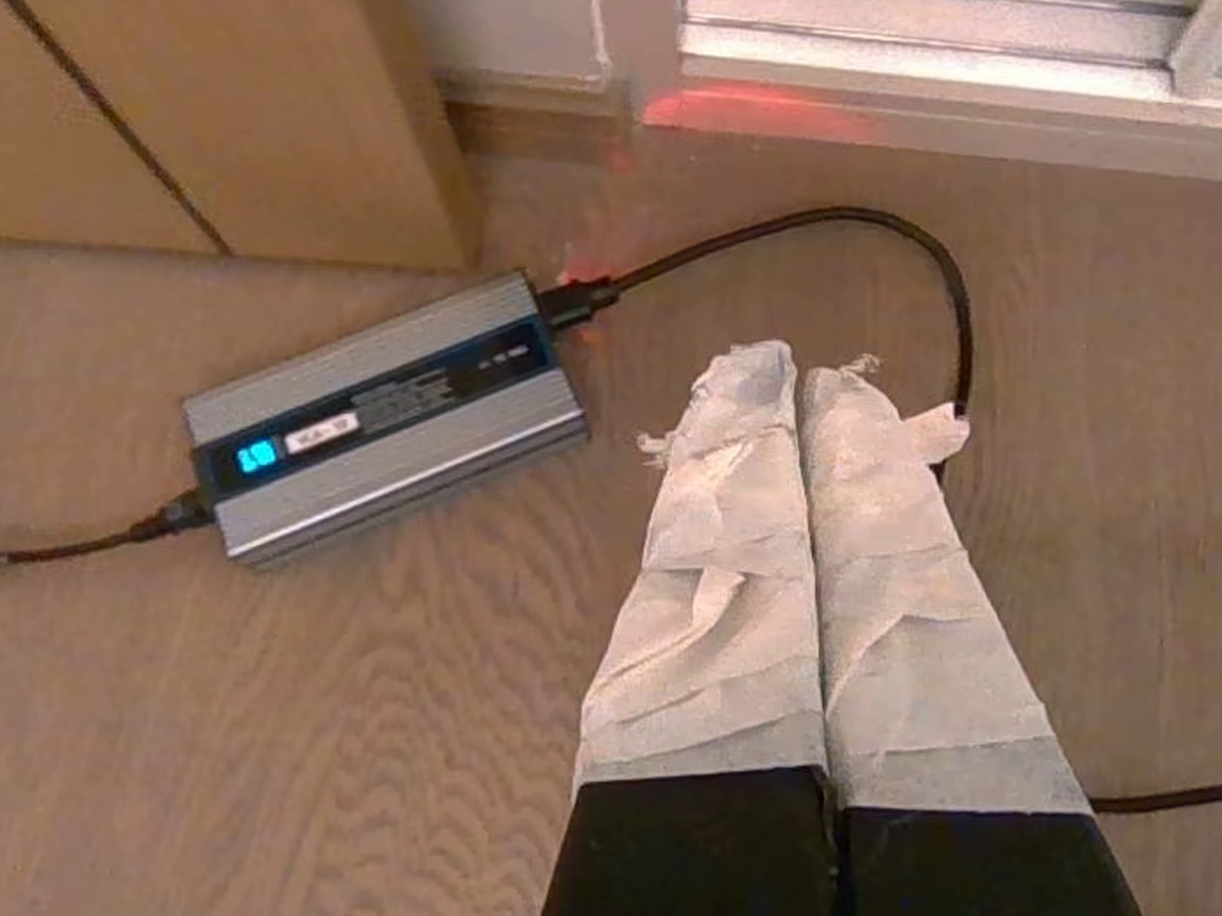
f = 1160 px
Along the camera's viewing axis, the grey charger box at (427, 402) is 71.1 cm out.
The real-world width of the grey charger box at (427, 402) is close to 11.3 cm.
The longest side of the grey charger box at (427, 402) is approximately 22.4 cm.
